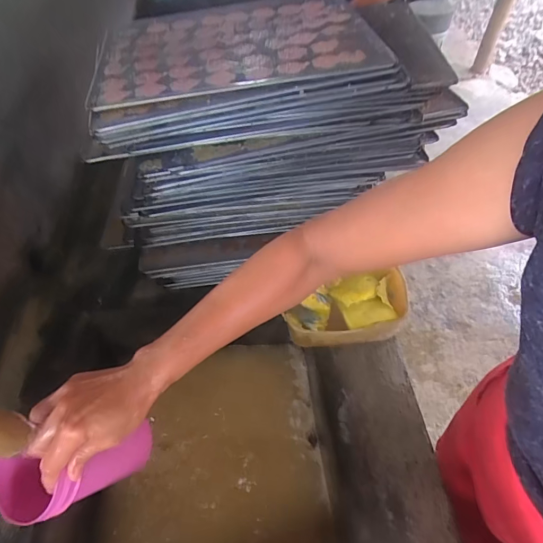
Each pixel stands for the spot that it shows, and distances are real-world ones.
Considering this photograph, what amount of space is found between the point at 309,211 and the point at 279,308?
375 mm

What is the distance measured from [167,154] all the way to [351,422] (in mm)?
491

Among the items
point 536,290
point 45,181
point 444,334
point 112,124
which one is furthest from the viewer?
point 444,334

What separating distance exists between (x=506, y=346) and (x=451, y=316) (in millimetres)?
203

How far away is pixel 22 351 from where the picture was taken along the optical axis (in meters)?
0.647

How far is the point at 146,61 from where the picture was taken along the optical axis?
0.629 m

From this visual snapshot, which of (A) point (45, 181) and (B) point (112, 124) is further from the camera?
(A) point (45, 181)

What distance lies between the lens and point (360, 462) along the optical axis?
0.526m

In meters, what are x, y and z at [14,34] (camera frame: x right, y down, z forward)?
(-0.588, -0.541, 0.851)

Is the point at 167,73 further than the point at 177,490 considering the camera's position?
No

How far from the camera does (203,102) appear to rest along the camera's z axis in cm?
53.8

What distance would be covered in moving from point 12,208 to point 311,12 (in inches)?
27.17

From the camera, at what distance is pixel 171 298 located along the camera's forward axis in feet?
2.394

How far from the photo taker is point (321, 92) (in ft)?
1.818

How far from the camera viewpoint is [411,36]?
27.68 inches

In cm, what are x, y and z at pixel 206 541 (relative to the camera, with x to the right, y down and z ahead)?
(-11.1, 45.7, 62.5)

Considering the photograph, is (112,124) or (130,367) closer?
(130,367)

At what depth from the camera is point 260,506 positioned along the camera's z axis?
65.1cm

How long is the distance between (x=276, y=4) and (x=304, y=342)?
2.168 ft

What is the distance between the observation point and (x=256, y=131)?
0.578 meters

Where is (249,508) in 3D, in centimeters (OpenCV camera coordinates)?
(-3.9, 41.4, 65.1)

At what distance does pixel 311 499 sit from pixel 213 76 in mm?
710

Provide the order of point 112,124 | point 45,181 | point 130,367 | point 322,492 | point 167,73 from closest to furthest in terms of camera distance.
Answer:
point 130,367, point 112,124, point 167,73, point 322,492, point 45,181
